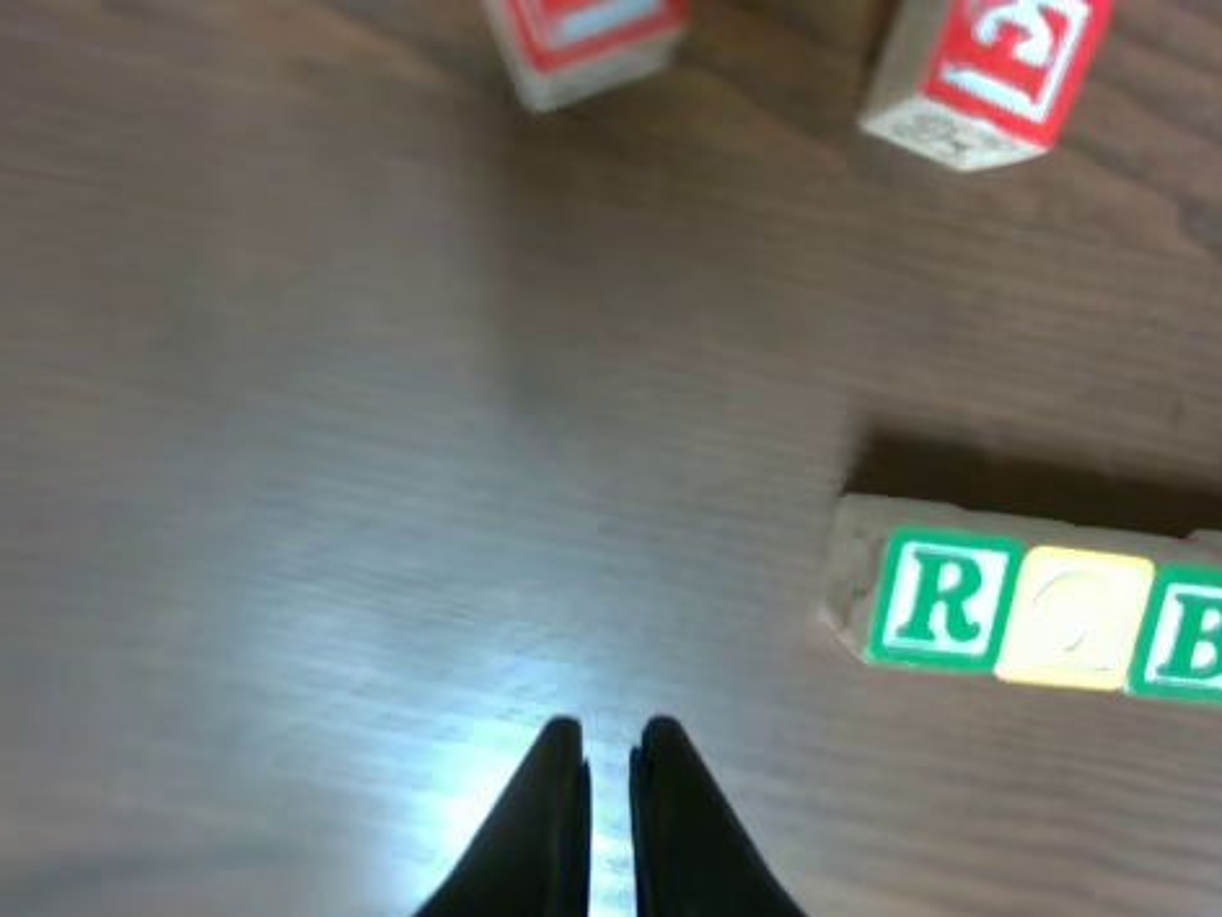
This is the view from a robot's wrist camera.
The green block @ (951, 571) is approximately twenty-eight millimetres in width.
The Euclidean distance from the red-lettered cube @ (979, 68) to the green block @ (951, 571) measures ninety-seven millimetres.
